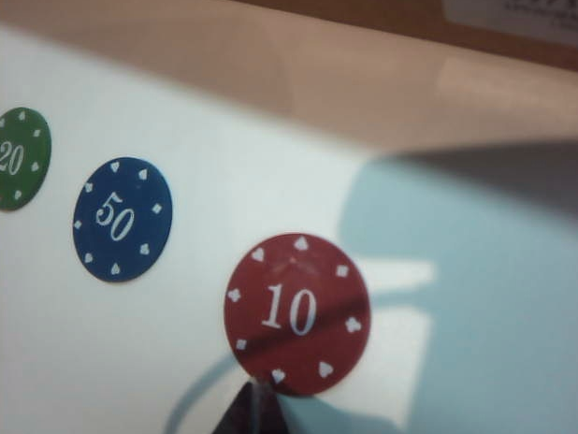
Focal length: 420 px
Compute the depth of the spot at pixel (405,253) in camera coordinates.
10 centimeters
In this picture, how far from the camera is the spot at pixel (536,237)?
9 centimeters
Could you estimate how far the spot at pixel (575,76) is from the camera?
9 centimeters
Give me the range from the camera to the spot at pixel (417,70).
10 centimeters
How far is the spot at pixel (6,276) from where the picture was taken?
15 centimeters
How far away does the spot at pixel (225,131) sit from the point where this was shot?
12 centimeters
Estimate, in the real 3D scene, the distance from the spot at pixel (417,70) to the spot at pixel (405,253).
4 centimeters
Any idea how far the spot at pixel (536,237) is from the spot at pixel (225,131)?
8 centimeters
